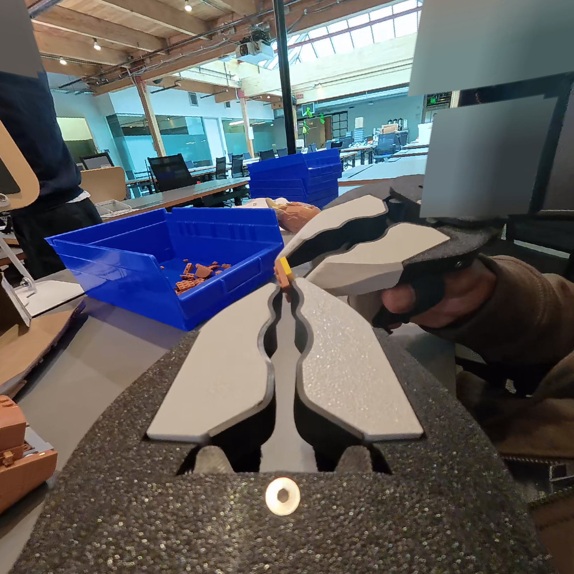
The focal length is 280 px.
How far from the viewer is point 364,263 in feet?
0.477

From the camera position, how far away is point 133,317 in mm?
388

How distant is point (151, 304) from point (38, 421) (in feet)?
0.508

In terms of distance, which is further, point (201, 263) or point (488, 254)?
point (488, 254)

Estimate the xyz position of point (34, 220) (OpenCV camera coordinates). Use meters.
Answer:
(-0.992, -0.258, 1.121)

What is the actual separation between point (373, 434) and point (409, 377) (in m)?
0.022

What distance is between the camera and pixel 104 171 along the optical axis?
184.0cm

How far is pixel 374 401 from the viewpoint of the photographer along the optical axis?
69 millimetres

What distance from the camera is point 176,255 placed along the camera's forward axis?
60.4cm

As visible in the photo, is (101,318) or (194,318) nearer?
(194,318)

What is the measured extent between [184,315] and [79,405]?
12.3 cm

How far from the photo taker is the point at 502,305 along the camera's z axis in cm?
21.3

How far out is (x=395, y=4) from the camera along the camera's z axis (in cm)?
486.5

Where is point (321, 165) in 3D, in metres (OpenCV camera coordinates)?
(0.130, -0.454, 1.098)

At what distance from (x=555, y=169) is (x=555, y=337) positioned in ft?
2.277

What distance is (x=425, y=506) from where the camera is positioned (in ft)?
0.152

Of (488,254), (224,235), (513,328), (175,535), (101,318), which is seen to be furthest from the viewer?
(488,254)

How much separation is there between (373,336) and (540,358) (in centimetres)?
23.1

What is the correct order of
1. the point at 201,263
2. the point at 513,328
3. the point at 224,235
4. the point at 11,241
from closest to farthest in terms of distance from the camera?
the point at 513,328 < the point at 224,235 < the point at 201,263 < the point at 11,241

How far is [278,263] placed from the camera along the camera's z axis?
0.502 feet

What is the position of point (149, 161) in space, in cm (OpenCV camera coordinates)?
(-147.9, -133.0, 311.0)

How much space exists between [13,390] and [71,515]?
12.11 inches
